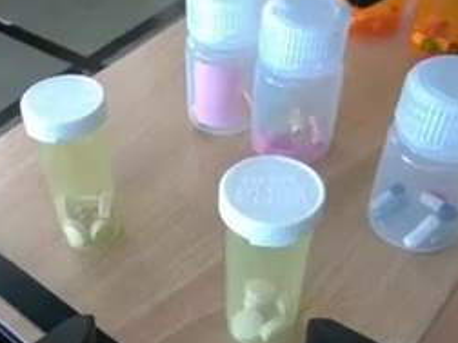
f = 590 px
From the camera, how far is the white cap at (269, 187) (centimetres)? About 15.1 centimetres from the camera.
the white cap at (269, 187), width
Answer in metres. roughly 0.026 metres
